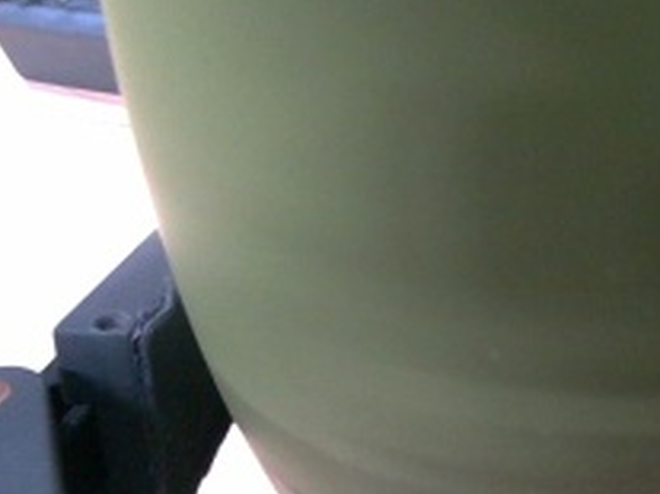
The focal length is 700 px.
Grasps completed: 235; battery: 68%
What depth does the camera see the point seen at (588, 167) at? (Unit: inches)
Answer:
1.6
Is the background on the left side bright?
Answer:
Yes, it's very bright.
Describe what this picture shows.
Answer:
A smooth, curved green object fills most of the view up close, with black gripper-like parts at the lower left, a bright white background and a dark object in the top left corner.
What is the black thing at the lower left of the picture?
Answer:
Part of the gripper, most likely
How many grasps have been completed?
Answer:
235 grasps
